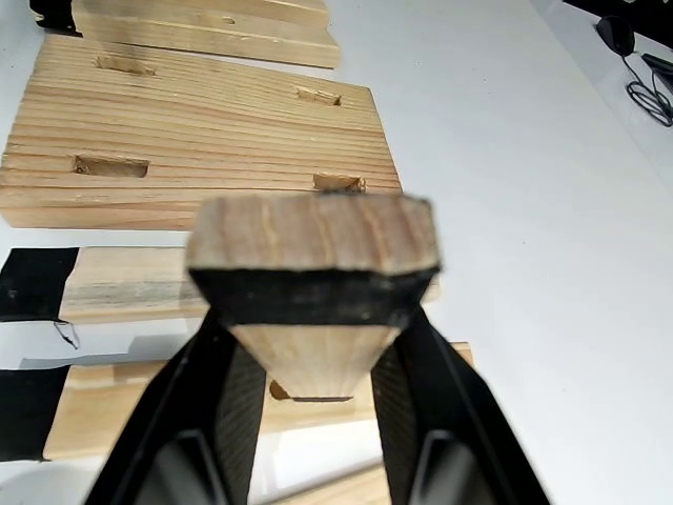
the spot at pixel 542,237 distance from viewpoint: 28.2 cm
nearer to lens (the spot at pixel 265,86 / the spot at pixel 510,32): The spot at pixel 265,86
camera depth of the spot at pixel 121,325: 15.9 cm
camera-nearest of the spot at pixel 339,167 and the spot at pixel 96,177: The spot at pixel 96,177
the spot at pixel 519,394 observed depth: 20.6 cm
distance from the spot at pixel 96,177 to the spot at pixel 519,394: 27.9 cm
